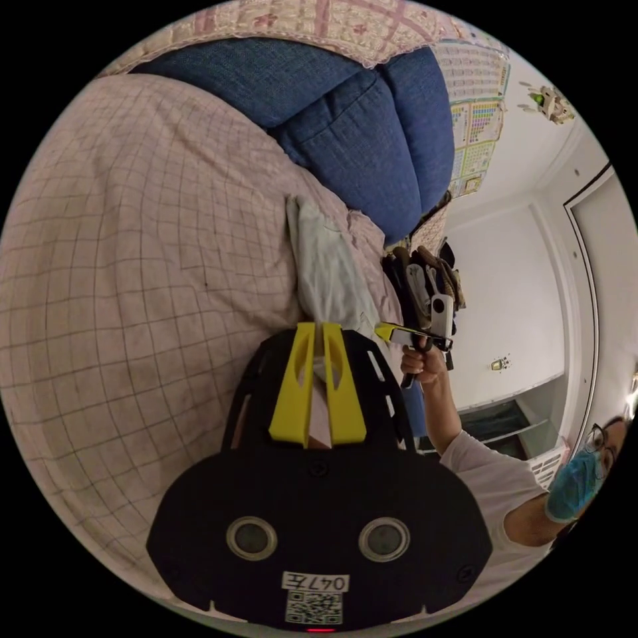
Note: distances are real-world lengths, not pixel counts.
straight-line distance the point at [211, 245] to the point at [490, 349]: 7.3 m
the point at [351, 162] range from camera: 1.0 m
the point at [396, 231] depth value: 2.2 m
